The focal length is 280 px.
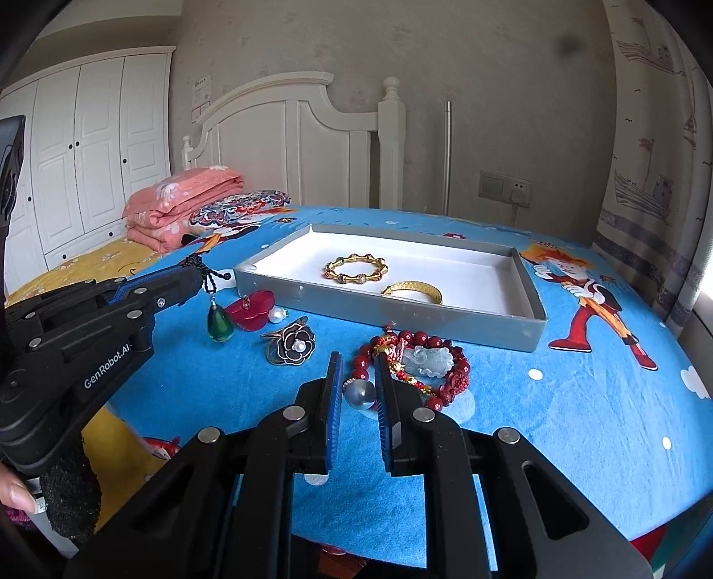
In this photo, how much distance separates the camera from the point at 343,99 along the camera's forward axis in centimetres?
87.5

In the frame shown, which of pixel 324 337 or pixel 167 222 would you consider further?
pixel 167 222

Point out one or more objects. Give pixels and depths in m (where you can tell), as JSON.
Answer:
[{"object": "bed", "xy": [579, 401], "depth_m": 0.142}, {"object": "flower ring", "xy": [292, 343]}, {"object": "tray", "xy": [388, 307], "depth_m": 0.219}, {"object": "clip", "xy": [254, 314], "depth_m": 0.223}, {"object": "bead bracelet", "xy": [424, 361]}]

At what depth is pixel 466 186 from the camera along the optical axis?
0.81 meters

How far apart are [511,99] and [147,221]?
1.47m

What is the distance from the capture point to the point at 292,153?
1044 millimetres

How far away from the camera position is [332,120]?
2.911 ft

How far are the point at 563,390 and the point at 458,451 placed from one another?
167 millimetres

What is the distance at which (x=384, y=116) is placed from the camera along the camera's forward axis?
2.531 ft

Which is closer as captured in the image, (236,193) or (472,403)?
(472,403)

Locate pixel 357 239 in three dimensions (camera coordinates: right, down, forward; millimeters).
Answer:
(-2, -78, 383)

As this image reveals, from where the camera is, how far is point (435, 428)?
6.6cm

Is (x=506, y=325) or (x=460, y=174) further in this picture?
(x=460, y=174)

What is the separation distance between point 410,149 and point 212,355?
90.7 cm

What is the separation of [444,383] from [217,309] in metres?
0.18

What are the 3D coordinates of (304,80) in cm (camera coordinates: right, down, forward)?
(-21.7, -85.5, 83.7)

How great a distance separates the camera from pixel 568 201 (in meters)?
0.65

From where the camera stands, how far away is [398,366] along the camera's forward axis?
170mm
